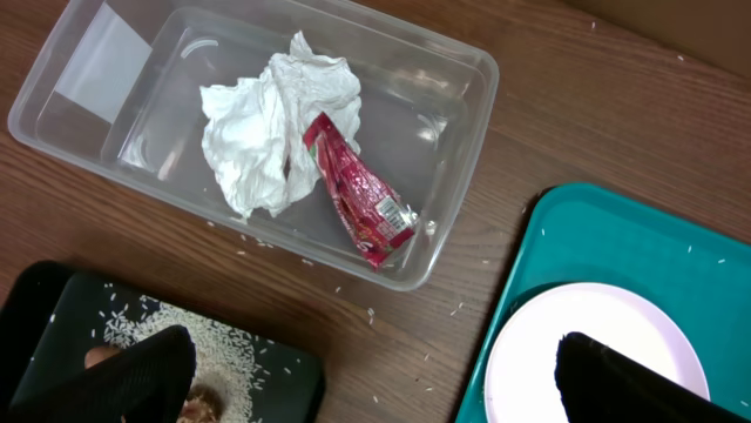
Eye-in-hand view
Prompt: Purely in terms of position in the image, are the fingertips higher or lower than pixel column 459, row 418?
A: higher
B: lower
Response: A: higher

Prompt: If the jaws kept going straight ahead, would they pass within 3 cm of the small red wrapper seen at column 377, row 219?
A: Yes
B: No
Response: B: No

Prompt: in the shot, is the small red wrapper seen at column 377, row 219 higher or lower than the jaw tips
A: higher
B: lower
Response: A: higher

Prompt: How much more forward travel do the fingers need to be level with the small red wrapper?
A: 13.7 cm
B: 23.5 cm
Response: B: 23.5 cm

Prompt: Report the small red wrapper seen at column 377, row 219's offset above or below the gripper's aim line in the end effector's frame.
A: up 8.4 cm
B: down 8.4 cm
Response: B: down 8.4 cm

